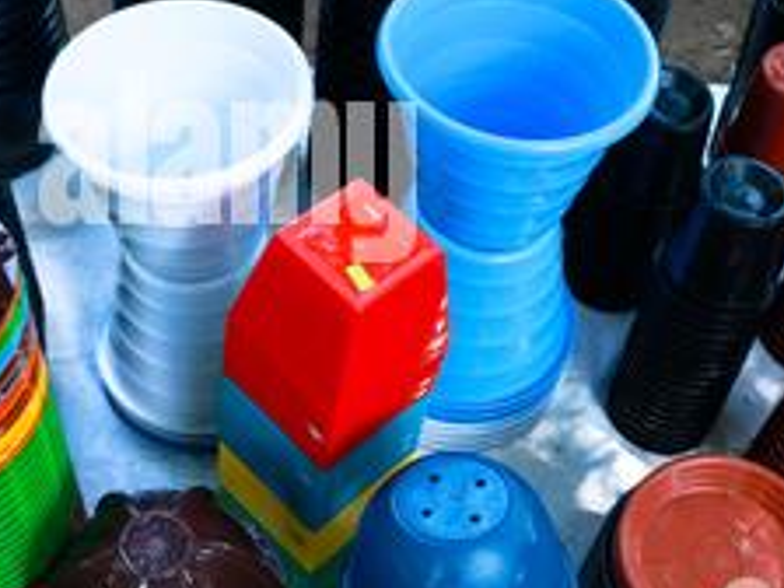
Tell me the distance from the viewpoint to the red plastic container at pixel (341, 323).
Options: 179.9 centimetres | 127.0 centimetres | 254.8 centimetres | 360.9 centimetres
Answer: 127.0 centimetres
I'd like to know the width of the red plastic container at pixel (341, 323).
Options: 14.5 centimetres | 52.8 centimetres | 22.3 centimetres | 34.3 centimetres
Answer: 14.5 centimetres
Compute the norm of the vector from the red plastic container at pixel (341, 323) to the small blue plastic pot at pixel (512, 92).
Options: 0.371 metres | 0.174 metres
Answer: 0.371 metres
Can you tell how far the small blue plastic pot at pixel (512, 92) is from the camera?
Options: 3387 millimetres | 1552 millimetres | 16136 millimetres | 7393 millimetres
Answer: 1552 millimetres
